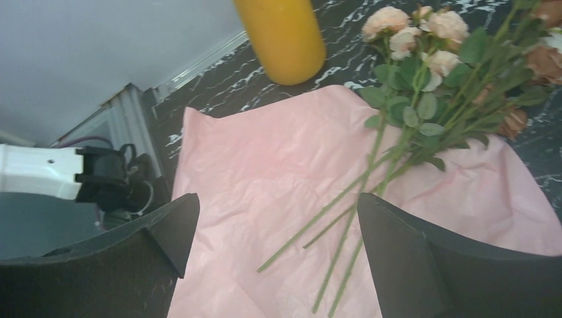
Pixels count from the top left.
<question>To push the green leaf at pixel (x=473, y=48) off the farther of the photo's left and right edges, which side of it do I poke, left or right?
A) left
B) right</question>
<answer>B)</answer>
<question>Reading the image from right to left, which do you come to first, the yellow vase or the green leaf?
A) the yellow vase
B) the green leaf</question>
<answer>B)</answer>
